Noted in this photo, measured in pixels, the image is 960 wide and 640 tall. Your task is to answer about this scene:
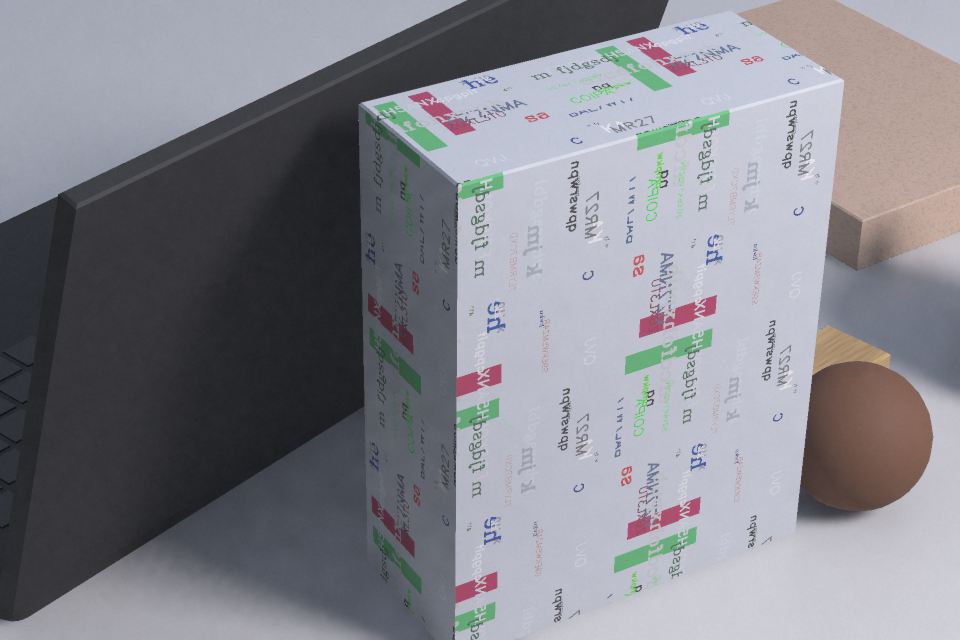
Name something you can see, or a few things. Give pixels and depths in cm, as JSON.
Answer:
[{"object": "ball", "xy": [864, 437], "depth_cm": 81.1}]

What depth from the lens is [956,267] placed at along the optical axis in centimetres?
100.2

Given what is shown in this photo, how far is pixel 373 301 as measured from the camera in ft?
2.45

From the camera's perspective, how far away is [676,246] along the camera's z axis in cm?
73.0

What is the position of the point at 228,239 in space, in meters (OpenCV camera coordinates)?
(-0.083, -0.026, 0.729)

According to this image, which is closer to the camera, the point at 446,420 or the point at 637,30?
the point at 446,420

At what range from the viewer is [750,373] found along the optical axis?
779 millimetres

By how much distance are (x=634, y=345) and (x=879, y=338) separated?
241 mm

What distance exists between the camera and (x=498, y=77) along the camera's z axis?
2.401 ft

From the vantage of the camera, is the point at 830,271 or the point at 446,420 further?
the point at 830,271

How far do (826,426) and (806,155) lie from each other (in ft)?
0.40

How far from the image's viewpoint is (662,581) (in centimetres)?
80.8

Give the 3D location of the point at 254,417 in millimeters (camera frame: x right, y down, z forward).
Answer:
(-84, 36, 829)

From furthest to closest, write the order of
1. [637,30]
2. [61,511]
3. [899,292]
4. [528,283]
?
[899,292]
[637,30]
[61,511]
[528,283]

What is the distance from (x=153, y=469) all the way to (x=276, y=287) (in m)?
0.08

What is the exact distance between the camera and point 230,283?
74.9 cm

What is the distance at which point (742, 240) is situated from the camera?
74.5cm
